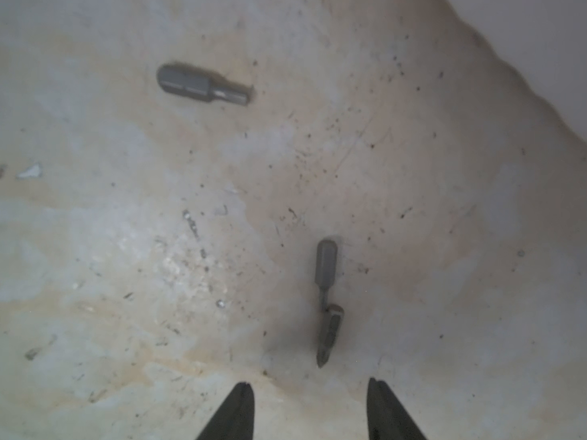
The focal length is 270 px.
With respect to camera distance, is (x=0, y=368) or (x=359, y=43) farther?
(x=0, y=368)

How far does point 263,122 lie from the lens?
0.087 m

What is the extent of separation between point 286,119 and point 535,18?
0.079m

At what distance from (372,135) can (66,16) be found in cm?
9.3

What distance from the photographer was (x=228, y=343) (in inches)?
4.07

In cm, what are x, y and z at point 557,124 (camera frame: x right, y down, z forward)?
(9.0, -3.0, 8.6)

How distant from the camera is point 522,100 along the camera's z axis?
0.085 m

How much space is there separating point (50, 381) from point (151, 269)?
2.35 inches

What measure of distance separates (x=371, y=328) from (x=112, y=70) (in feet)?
0.385

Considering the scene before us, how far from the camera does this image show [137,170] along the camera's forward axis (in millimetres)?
91

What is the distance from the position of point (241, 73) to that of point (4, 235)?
92 mm

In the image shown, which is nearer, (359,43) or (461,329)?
(359,43)

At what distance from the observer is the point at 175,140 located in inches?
3.49

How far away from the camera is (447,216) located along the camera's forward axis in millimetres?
94

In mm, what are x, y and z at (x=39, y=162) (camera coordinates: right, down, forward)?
(-78, -16, 90)

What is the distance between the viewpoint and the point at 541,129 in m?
0.087

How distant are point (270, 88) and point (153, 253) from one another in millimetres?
65

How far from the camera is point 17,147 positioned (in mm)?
89

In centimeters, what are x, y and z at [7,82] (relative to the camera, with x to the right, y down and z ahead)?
(-8.2, -3.7, 8.6)

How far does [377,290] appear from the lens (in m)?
0.099
